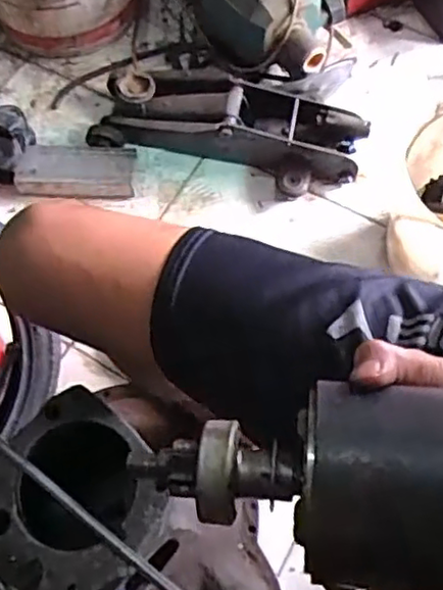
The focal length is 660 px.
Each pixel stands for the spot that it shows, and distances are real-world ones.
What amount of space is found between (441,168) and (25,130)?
0.63 metres

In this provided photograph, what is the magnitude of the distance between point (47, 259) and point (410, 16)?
94.7 centimetres

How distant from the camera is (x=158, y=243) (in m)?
0.44

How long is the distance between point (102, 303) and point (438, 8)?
1004 mm

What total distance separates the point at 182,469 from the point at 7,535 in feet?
1.10

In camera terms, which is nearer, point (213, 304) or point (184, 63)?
point (213, 304)

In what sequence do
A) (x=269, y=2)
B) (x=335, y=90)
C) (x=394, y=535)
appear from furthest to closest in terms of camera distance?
(x=335, y=90) > (x=269, y=2) > (x=394, y=535)

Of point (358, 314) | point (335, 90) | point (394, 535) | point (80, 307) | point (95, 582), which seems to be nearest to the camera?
point (394, 535)

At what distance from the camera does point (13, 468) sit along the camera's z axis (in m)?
0.61

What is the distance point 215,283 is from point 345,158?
0.65 meters

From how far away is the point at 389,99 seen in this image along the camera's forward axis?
42.42 inches

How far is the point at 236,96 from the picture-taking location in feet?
3.25

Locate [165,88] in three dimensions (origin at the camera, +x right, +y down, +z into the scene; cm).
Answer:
(-8.8, -32.7, 102.3)

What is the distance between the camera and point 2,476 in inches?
24.05

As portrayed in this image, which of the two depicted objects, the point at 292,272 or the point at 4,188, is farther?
the point at 4,188

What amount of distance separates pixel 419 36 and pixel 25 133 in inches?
27.51

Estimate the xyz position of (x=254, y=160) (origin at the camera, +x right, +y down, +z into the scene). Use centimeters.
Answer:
(5.4, -21.7, 105.1)

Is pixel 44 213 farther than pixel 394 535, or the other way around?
pixel 44 213

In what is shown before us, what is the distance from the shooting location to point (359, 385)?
314 mm

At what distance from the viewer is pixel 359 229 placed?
3.354 feet

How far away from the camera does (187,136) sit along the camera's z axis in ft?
3.25

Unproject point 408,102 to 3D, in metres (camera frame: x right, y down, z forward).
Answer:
(0.317, -0.325, 1.089)

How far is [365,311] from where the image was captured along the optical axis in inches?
15.79
